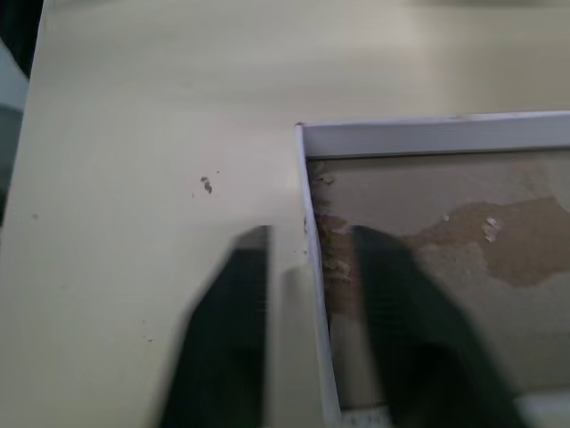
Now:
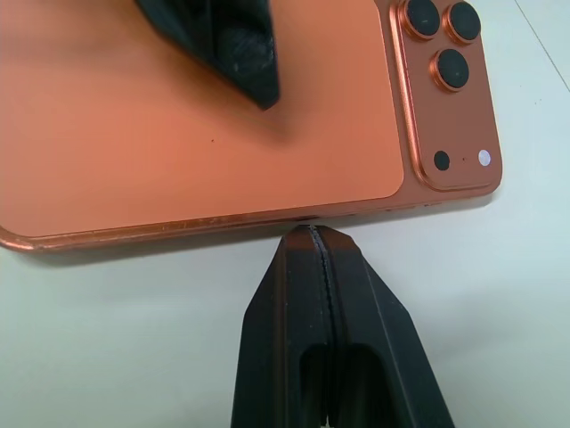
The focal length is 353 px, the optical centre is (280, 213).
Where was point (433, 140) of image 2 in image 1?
out of view
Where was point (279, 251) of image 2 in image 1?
on the gripper
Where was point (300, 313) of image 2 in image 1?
on the gripper
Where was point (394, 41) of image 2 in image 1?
out of view
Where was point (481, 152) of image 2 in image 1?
out of view
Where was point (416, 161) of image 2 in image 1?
out of view
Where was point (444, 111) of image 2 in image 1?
out of view
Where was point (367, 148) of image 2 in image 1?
out of view
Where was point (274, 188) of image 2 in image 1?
out of view
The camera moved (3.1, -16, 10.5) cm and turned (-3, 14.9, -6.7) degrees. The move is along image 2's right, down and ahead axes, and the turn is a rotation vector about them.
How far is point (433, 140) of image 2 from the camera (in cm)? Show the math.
Match in image 1: out of view, so can't triangulate
Depth: about 11.7 cm
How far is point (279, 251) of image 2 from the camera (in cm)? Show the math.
Match in image 1: it moves with the camera, so can't triangulate
Depth: about 7.9 cm
